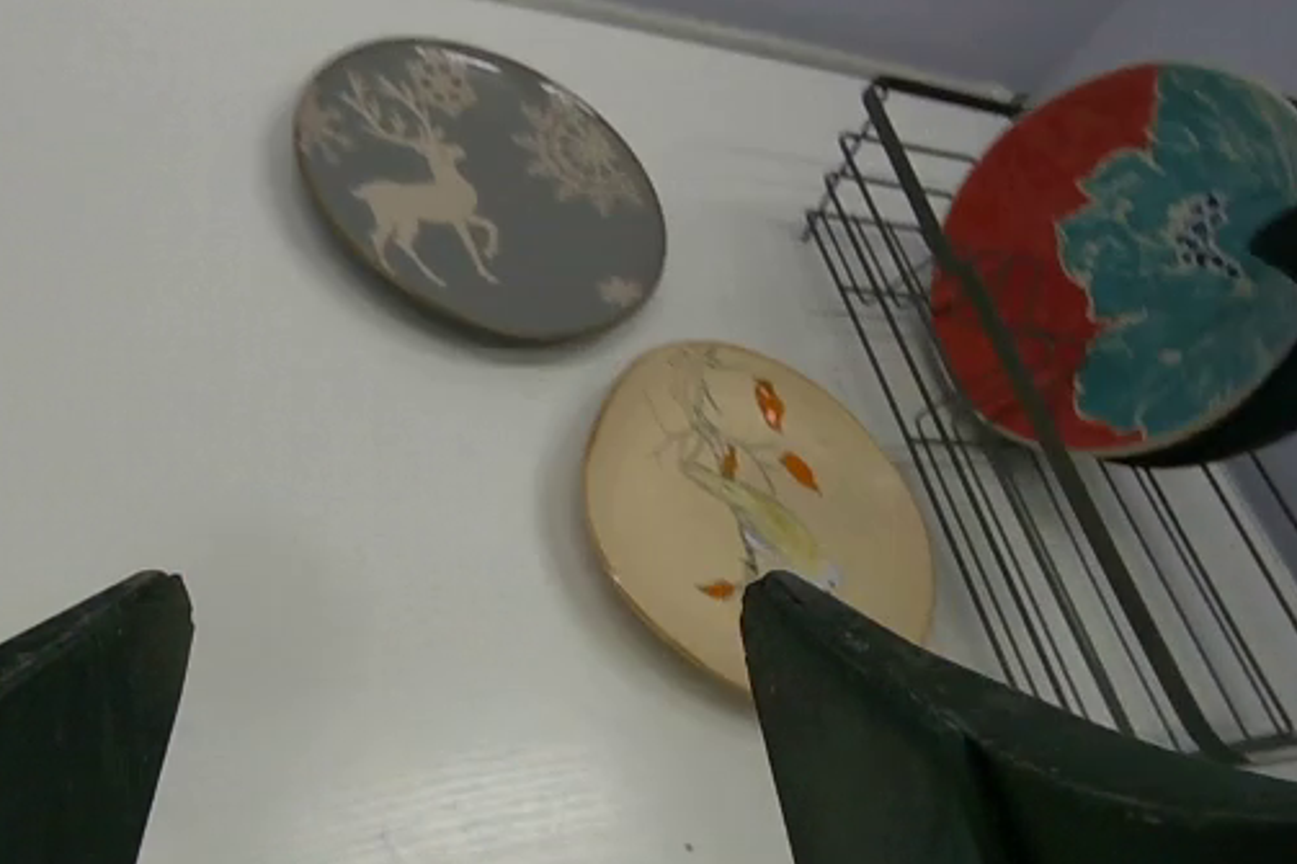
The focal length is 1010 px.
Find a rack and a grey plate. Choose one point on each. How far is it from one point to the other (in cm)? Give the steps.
Rack: pixel (1130, 591), depth ~ 42.6 cm
Grey plate: pixel (460, 171), depth ~ 55.1 cm
Gap across the image ~ 36.2 cm
Depth gap = 55.1 - 42.6 = 12.5 cm
Straight-line distance = sqrt(gap across the image**2 + depth gap**2) = sqrt(36.2**2 + 12.5**2) = 38.3 cm
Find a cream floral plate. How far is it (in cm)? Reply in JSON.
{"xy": [731, 473], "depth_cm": 51.5}
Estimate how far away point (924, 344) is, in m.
0.65
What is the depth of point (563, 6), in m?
0.69
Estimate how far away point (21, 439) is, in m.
0.39
